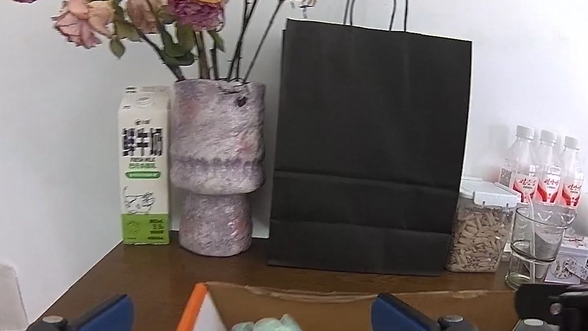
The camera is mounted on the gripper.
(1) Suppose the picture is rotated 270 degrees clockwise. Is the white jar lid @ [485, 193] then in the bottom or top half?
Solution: Top
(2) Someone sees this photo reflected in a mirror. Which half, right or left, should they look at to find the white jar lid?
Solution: Left
